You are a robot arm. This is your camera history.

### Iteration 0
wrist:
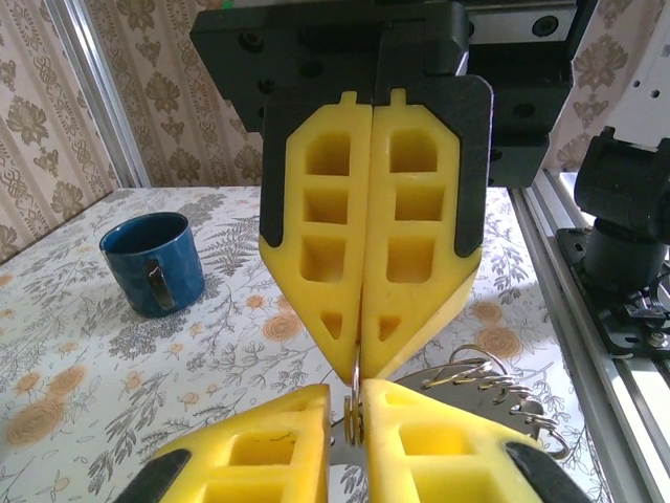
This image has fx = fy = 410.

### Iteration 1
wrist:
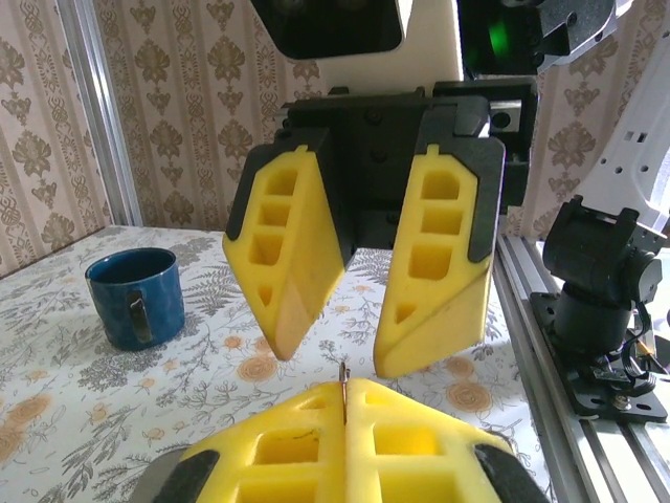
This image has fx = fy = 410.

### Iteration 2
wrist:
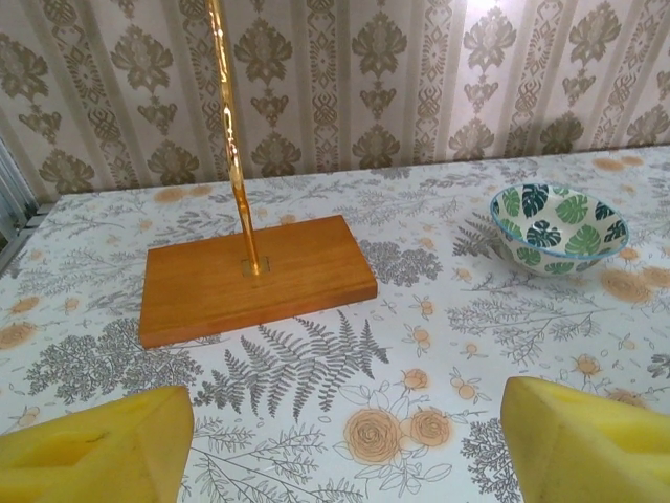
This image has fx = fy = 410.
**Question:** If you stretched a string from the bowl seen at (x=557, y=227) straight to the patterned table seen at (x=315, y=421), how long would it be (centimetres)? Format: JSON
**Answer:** {"answer_cm": 32.5}

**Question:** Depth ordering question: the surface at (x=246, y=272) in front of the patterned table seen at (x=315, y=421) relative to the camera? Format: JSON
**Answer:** {"answer": false}

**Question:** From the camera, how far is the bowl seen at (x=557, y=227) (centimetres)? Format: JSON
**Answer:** {"answer_cm": 43.6}

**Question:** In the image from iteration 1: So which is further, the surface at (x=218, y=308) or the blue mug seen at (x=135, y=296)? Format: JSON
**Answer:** {"answer": "surface at (x=218, y=308)"}

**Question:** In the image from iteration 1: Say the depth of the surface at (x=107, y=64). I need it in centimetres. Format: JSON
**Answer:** {"answer_cm": 73.0}

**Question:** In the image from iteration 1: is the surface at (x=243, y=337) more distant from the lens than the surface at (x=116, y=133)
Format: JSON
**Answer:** {"answer": false}

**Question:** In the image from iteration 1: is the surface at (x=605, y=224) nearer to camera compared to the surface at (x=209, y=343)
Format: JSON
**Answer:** {"answer": true}

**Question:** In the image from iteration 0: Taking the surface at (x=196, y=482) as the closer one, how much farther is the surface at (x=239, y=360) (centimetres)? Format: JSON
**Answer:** {"answer_cm": 31.5}

